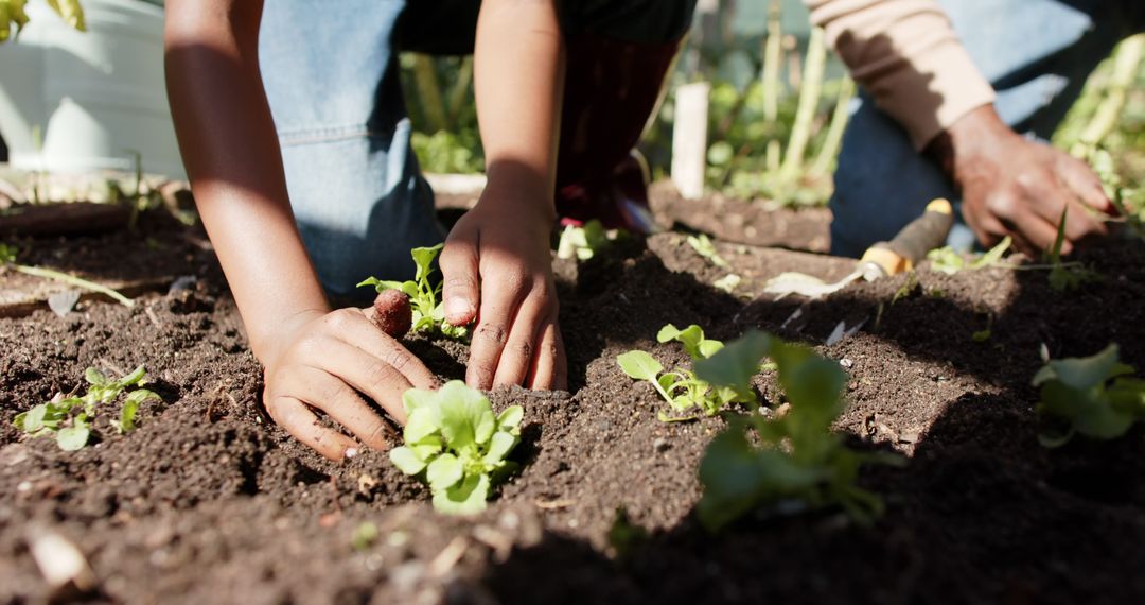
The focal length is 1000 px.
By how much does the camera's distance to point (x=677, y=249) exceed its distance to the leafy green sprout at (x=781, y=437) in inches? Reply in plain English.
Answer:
19.8 in farther.
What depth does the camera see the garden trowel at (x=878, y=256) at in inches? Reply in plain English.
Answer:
The camera is 37.9 in from the garden trowel at (x=878, y=256).
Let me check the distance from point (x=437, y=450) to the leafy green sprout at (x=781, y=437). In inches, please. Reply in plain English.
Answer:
It comes to 8.2 in.
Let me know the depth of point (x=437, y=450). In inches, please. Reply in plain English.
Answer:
Maybe 23.7 in.
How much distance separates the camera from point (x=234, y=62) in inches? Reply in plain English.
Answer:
About 30.2 in from the camera.
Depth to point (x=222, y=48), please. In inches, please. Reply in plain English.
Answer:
I'd estimate 30.1 in.
